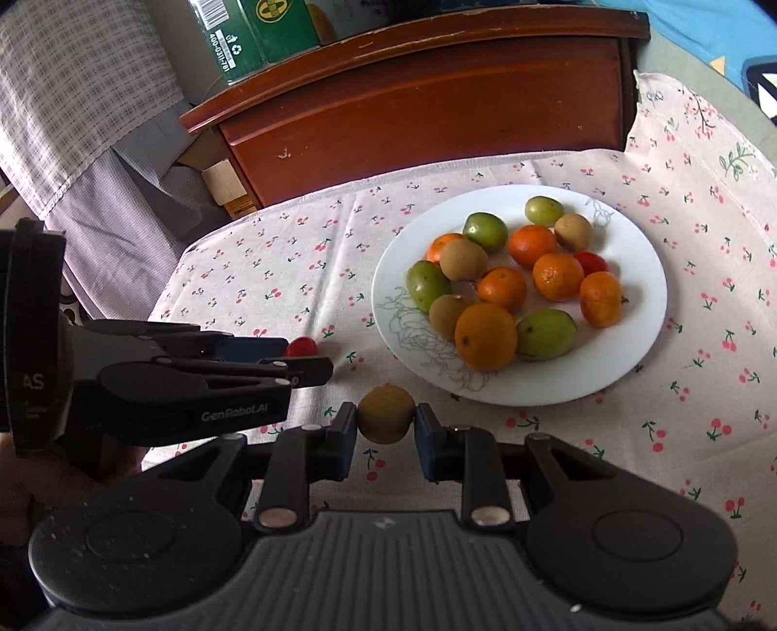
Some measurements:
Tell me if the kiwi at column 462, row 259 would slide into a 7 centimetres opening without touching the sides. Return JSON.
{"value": true}
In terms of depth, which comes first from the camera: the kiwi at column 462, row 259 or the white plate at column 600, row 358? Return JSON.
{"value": "white plate"}
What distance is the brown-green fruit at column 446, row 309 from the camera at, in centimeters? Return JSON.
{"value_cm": 20.4}
